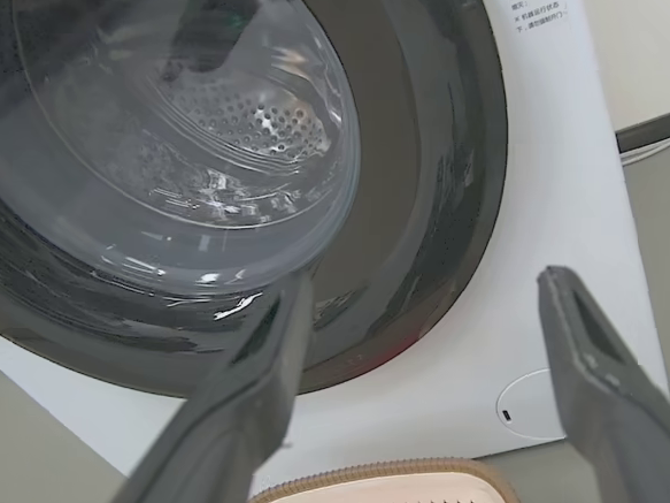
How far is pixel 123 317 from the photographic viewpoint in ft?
1.73

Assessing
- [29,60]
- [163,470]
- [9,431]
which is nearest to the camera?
[163,470]

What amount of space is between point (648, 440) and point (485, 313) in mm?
415

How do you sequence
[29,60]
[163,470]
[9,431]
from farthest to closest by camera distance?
[9,431], [29,60], [163,470]

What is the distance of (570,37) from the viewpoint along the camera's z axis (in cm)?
32.9

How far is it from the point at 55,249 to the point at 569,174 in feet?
1.41

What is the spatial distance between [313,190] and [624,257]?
0.839 feet

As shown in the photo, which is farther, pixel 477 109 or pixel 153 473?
pixel 477 109

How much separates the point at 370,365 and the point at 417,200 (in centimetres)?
15.9

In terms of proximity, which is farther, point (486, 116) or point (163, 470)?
point (486, 116)

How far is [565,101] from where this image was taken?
35.2 centimetres

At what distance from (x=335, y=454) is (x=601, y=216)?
1.198 ft

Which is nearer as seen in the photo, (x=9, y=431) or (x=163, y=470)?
(x=163, y=470)

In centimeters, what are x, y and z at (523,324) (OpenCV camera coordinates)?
(16.2, 6.3, 47.1)

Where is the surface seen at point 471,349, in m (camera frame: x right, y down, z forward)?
(0.122, 0.088, 0.496)

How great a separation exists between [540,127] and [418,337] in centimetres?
19.4

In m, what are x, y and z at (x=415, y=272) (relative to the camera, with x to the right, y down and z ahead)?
(0.061, 0.015, 0.424)

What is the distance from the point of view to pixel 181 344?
516 mm

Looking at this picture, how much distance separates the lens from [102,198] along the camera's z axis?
519 mm

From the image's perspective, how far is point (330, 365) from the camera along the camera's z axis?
1.582ft

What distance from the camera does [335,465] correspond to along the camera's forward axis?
23.80 inches

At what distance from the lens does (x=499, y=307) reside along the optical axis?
46.4cm

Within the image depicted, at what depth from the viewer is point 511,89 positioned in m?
0.35
